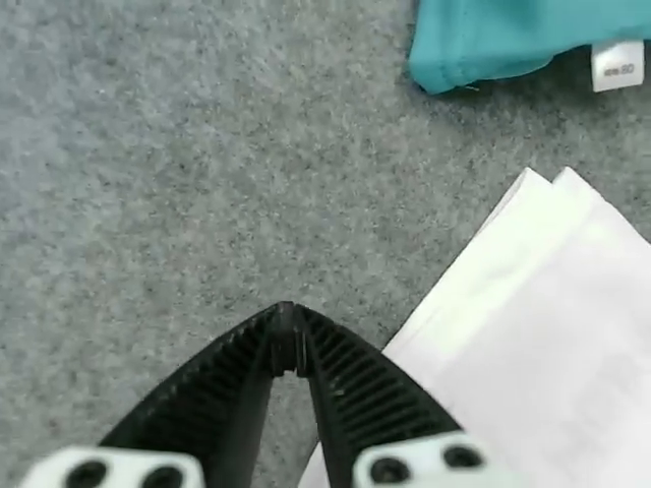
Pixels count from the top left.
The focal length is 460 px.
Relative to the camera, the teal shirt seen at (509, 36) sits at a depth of six inches.
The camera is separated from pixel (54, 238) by six inches.
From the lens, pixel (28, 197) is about six inches away.
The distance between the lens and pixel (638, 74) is six inches.
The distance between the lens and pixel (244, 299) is six inches.
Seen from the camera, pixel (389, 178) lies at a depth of seven inches.
